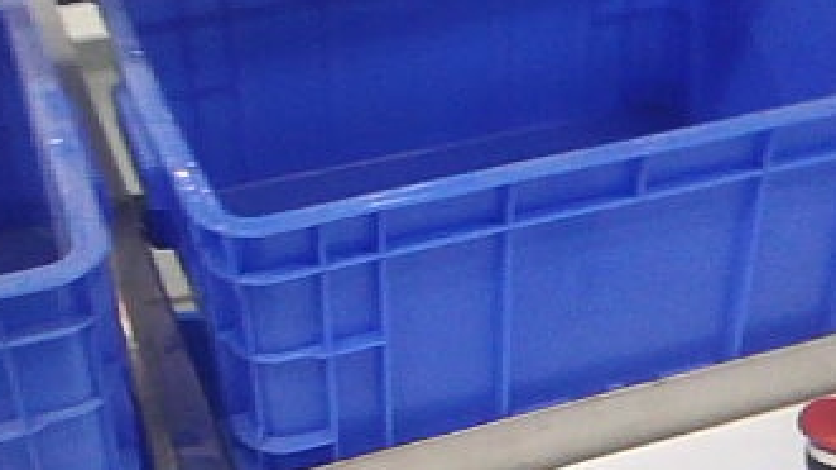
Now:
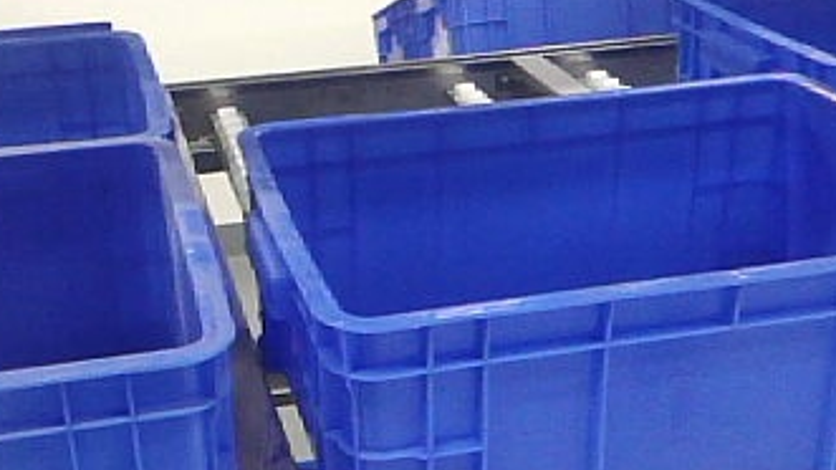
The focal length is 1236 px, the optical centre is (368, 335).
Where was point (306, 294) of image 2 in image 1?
[184, 191]
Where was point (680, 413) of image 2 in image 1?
[587, 287]
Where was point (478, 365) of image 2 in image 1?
[374, 259]
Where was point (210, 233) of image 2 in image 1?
[75, 108]
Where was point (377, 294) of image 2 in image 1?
[268, 156]
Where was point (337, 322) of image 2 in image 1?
[218, 225]
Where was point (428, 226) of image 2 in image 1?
[314, 78]
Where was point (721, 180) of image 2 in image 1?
[620, 11]
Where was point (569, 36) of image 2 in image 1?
out of view
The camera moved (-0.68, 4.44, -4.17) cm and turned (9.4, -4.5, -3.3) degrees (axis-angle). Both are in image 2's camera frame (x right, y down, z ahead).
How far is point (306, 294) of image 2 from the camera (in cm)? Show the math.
Same point in image 1: (184, 191)
Lens distortion: small
Without the rotation = (184, 191) rotated by (-9.4, 4.5, 3.3) degrees = (286, 387)
Parallax in y = 387 - 294 = 93 px
Pixels from centre = 387 - 335 = 52 px
Depth = (focal length * move down - pixels from centre * move ahead) / parallax = (1236 * 4.44 - 52 * (-4.17)) / 93 = (5487.84 - (-216.84)) / 93 = 5704.68 / 93 = 61.3 cm
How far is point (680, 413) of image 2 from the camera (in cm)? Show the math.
Same point in image 1: (587, 287)
Lens distortion: small
Without the rotation = (587, 287) rotated by (-9.4, 4.5, 3.3) degrees = (688, 507)
Parallax in y = 507 - 413 = 94 px
Pixels from centre = 507 - 335 = 172 px
Depth = (focal length * move down - pixels from centre * move ahead) / parallax = (1236 * 4.44 - 172 * (-4.17)) / 94 = (5487.84 - (-717.24)) / 94 = 6205.08 / 94 = 66.0 cm
